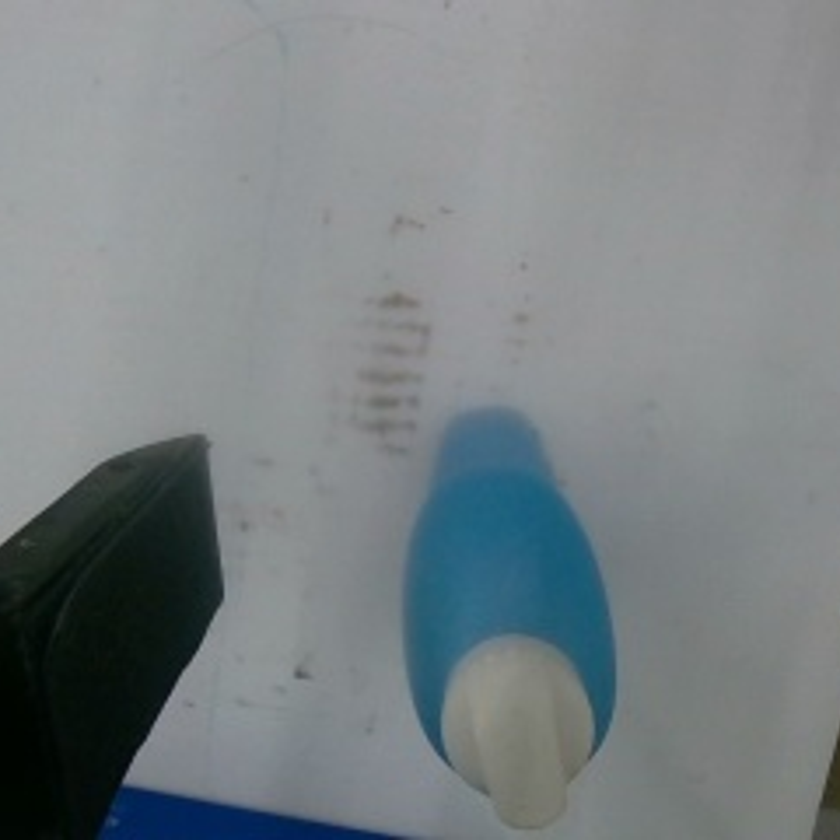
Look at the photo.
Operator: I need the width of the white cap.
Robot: 31 millimeters
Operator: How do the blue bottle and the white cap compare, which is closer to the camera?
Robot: the white cap
